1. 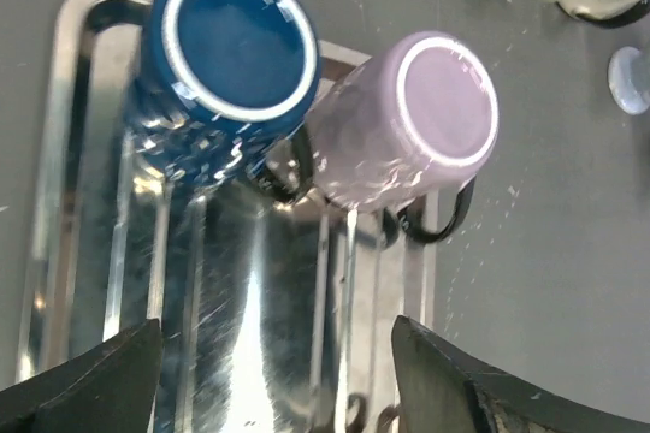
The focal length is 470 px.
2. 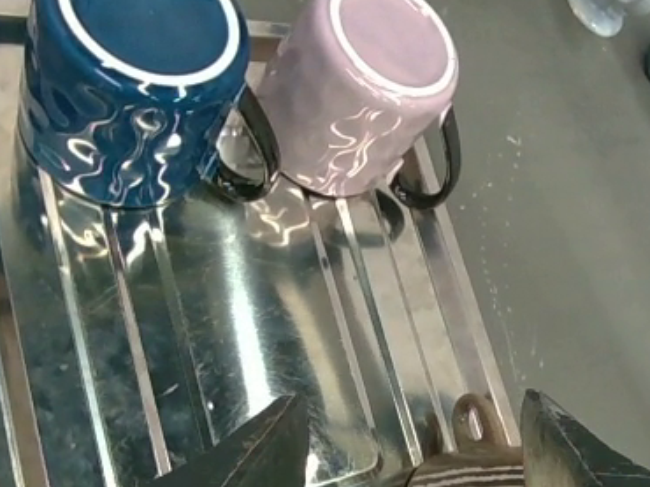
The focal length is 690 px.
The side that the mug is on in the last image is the left.
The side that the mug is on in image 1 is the left.
